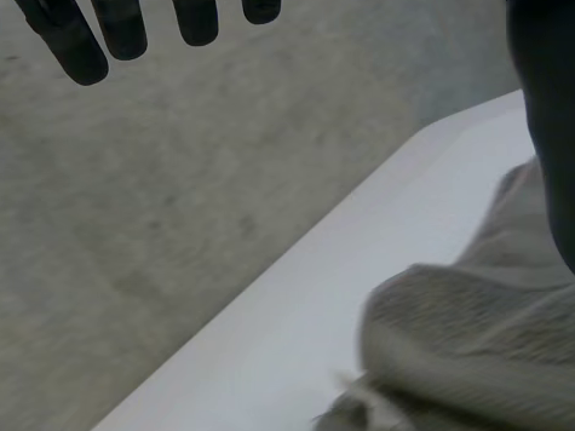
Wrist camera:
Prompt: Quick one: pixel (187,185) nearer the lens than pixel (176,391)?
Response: no

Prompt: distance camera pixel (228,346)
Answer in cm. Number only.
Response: 56.9

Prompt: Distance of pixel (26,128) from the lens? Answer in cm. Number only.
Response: 56.9

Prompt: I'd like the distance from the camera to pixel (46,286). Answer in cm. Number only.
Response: 56.0

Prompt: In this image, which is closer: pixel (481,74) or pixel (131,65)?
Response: pixel (131,65)

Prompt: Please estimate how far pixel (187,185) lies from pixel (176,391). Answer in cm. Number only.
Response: 27.4

